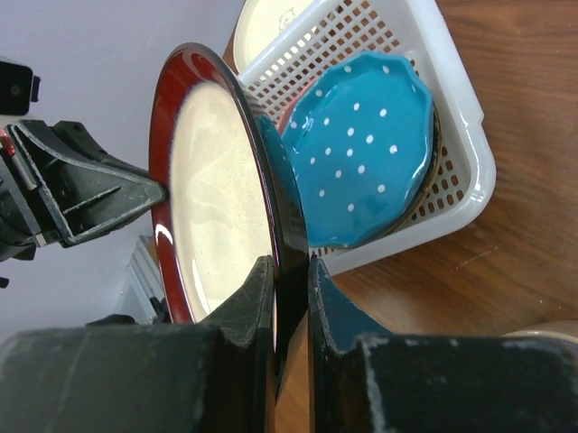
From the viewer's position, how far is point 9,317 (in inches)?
27.62

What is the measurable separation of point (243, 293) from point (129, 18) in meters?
0.65

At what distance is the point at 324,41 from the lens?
1.241 feet

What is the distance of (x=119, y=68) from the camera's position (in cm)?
60.6

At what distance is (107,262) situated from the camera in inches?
30.34

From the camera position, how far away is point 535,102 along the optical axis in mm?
296

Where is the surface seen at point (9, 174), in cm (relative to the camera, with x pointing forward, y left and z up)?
(25.9, 21.2, 3.5)

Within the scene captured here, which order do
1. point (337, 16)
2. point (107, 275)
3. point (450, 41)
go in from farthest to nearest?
point (107, 275), point (337, 16), point (450, 41)

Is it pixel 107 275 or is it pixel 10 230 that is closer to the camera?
pixel 10 230

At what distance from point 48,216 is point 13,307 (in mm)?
593

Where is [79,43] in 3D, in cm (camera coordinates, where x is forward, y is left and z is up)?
(55.8, 34.5, 28.4)

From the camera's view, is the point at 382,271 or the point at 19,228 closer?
the point at 19,228

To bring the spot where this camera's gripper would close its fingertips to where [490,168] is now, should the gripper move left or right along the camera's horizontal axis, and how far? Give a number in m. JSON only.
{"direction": "right", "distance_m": 0.119}

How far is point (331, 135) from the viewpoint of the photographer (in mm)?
378

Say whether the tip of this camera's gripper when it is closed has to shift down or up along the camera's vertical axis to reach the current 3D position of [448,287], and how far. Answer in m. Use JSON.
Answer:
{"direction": "down", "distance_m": 0.041}

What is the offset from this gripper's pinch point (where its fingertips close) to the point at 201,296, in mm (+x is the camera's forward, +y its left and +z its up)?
(99, 65, -34)

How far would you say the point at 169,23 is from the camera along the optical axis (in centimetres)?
61.8

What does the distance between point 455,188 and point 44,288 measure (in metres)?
0.78

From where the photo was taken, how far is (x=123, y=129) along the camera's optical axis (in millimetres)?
657

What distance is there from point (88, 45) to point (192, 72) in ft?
1.68

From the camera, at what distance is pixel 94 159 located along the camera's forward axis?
0.29 m

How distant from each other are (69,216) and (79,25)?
44.3cm

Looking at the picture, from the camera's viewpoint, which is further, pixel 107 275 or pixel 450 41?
pixel 107 275

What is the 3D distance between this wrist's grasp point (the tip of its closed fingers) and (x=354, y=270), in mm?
256

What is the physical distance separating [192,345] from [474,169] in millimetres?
228

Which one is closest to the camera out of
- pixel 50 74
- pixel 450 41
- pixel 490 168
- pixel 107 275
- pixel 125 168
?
pixel 490 168

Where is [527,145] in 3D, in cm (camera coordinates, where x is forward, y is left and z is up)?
(29.4, -19.4, 6.4)
